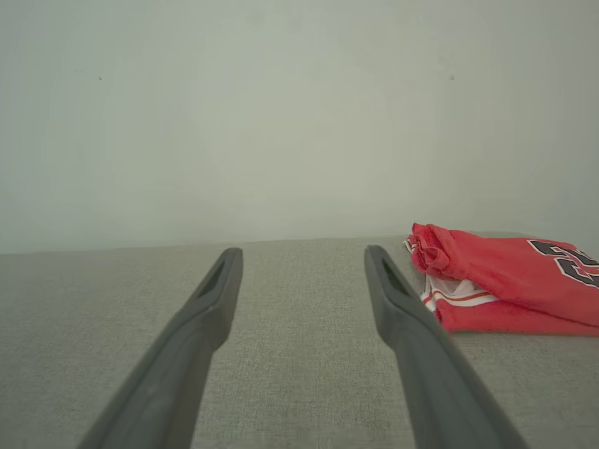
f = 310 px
Input: Estimate the camera's range to the jersey. Write null for anything that's not in the picture.
Output: 264 mm
Input: What's the camera depth reading for the spot at (279, 185)?
Output: 566 mm
Input: What depth would a depth sensor at the camera report for the spot at (57, 269)?
Output: 420 mm
